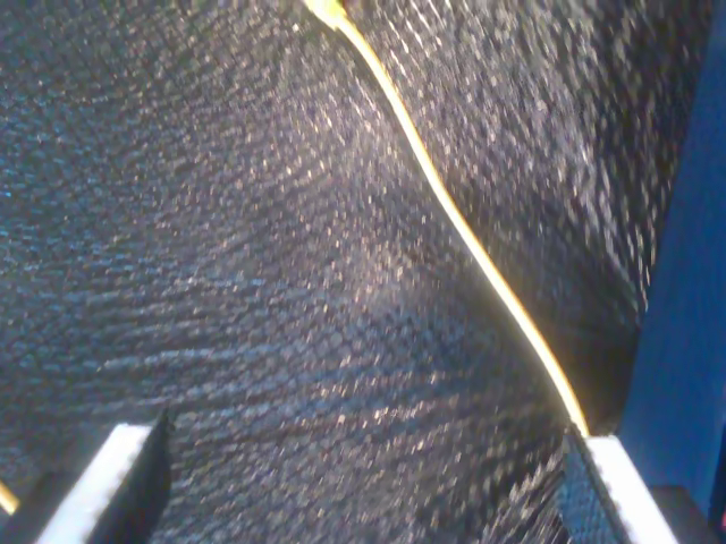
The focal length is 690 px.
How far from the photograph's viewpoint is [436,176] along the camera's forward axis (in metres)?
0.411

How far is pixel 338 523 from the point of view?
38.6cm

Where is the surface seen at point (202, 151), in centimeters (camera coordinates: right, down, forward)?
(-9.8, -6.8, 40.1)

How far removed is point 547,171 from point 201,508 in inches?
10.89

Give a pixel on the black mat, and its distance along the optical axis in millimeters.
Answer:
(228,227), 399 millimeters

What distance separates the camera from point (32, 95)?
39.3 cm

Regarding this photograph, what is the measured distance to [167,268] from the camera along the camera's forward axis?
15.51 inches

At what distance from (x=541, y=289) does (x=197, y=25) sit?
0.254 metres

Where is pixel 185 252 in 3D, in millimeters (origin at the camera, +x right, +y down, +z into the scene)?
(-106, -10, 396)

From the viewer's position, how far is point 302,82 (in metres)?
0.407

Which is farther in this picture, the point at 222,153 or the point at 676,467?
the point at 676,467

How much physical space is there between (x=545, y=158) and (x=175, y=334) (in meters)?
0.240

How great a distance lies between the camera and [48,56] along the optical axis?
0.395 metres

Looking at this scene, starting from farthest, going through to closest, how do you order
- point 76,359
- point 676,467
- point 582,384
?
point 676,467, point 582,384, point 76,359

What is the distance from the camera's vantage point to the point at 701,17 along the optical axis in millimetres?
430

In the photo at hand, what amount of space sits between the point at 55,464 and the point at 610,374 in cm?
32.0

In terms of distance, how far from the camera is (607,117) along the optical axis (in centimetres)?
42.1

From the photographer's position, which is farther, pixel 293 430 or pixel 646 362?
pixel 646 362
